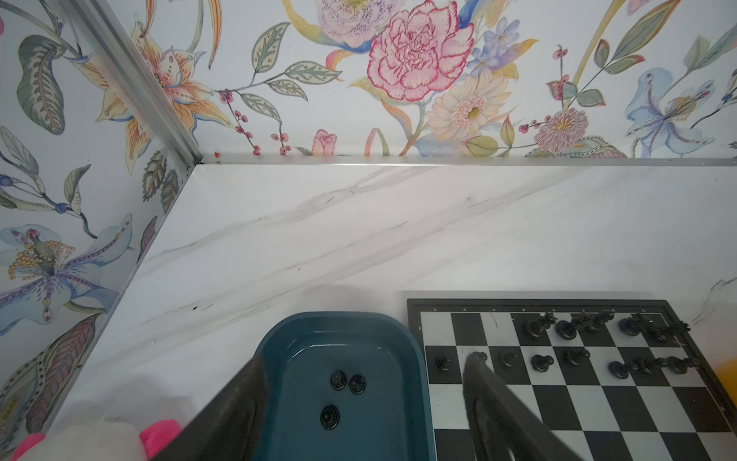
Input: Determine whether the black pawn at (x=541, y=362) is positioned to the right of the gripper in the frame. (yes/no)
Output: Yes.
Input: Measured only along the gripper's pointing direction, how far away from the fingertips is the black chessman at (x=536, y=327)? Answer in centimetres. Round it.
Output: 15 centimetres along the approach axis.
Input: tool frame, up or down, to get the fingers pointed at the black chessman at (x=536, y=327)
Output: It's down in the gripper's frame.
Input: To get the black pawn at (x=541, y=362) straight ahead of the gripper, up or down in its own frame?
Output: You'd move down.
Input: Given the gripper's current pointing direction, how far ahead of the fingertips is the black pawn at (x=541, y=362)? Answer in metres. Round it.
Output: Approx. 0.12 metres.
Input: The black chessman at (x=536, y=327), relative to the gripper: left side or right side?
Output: Pretty sure it's right.
